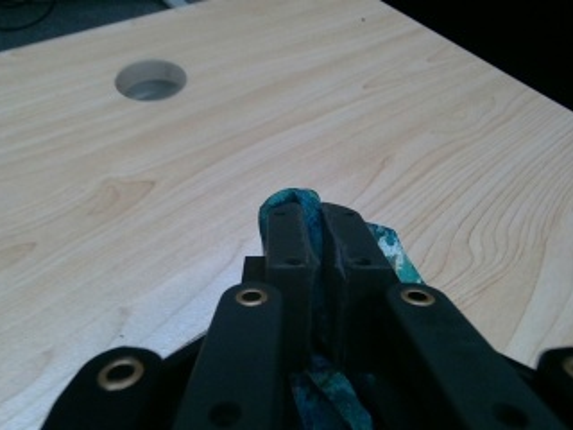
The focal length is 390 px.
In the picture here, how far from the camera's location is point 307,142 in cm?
25.4

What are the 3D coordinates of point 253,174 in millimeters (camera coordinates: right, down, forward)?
(-20, -24, 232)

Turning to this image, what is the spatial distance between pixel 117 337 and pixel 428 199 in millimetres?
184

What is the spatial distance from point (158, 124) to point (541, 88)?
33.0cm

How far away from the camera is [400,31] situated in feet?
1.17

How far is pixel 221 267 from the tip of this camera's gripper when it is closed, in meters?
0.09

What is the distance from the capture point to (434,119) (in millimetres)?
283

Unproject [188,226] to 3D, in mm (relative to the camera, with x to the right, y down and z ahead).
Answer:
(-52, 6, 204)

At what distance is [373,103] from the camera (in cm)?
28.6

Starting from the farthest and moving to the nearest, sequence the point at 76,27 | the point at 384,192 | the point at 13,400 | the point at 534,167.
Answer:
the point at 76,27, the point at 534,167, the point at 384,192, the point at 13,400

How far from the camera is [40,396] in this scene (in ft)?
0.49

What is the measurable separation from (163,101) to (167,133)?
1.30 inches

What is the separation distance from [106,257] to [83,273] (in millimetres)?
13

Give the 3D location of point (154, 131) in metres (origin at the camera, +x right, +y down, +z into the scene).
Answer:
(-0.084, -0.053, 0.245)

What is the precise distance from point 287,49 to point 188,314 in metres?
0.23

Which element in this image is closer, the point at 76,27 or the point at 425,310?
the point at 425,310

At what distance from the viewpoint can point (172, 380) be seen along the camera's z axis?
6.0cm

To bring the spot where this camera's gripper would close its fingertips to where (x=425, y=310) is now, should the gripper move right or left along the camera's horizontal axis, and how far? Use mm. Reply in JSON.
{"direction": "right", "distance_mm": 18}

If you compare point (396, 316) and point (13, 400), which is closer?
point (396, 316)

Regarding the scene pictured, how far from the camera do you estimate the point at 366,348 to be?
3.11 inches

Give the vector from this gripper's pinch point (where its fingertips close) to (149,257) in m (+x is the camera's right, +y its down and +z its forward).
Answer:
(-0.074, 0.013, 0.077)

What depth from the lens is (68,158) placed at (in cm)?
22.4

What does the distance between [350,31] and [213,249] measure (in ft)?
0.83

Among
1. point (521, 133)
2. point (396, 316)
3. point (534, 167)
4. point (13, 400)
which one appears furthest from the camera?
point (521, 133)

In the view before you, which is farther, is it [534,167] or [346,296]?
[534,167]

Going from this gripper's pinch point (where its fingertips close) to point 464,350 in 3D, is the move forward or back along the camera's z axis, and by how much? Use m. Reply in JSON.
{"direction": "back", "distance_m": 0.057}

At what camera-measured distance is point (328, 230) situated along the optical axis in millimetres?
91
